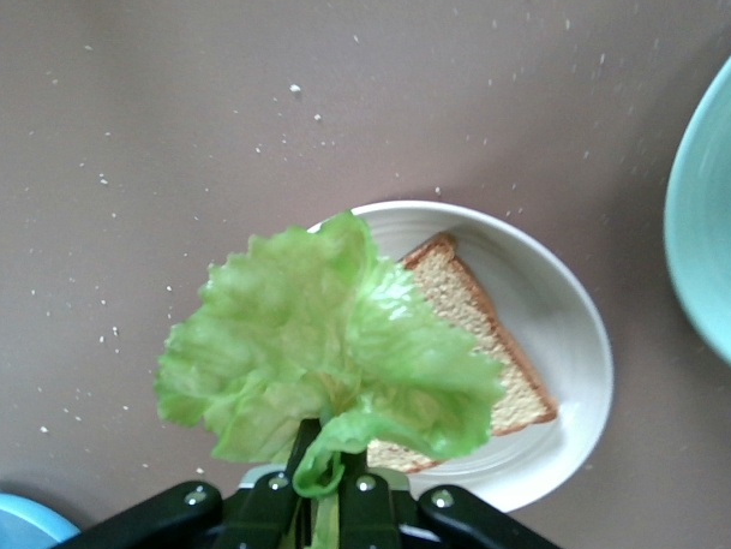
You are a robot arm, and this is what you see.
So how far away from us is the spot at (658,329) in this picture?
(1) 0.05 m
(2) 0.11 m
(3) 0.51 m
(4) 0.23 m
(4)
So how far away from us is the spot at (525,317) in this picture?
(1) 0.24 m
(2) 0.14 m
(1)
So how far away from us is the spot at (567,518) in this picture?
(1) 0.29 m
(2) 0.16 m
(1)
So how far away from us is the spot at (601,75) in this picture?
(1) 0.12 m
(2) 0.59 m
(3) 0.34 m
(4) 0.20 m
(4)
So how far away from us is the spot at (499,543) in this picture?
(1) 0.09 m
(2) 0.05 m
(1)
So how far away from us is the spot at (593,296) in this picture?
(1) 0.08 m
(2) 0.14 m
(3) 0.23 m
(3)
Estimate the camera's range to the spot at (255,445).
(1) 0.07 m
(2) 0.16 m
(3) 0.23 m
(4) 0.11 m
(2)
